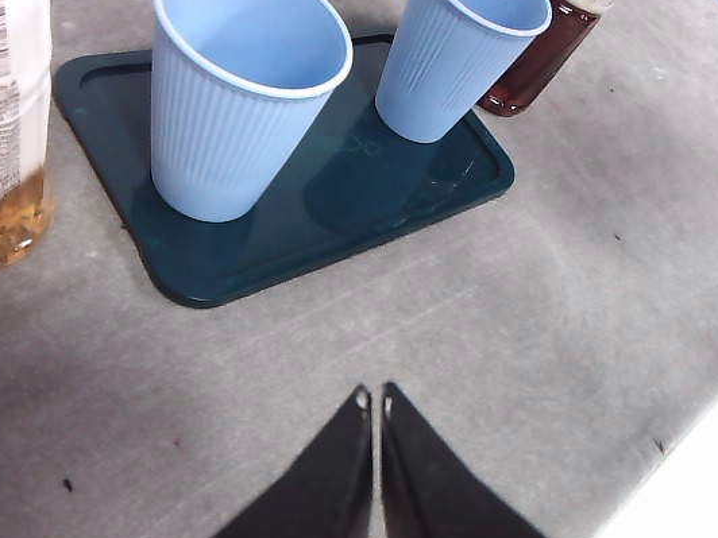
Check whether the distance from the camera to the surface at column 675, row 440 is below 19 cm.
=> no
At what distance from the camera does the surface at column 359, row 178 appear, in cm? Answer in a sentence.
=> From where the picture was taken, the surface at column 359, row 178 is about 38.0 cm away.
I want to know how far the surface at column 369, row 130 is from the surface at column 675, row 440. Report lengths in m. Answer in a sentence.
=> Going straight from the surface at column 369, row 130 to the surface at column 675, row 440 covers 0.274 m.
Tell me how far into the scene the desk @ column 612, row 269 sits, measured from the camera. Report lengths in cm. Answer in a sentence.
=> The desk @ column 612, row 269 lies at roughly 43.5 cm from the camera.
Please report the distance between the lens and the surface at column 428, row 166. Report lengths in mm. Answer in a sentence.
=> From where the picture was taken, the surface at column 428, row 166 is about 409 mm away.
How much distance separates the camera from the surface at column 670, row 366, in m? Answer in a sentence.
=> Relative to the camera, the surface at column 670, row 366 sits at a depth of 0.407 m.
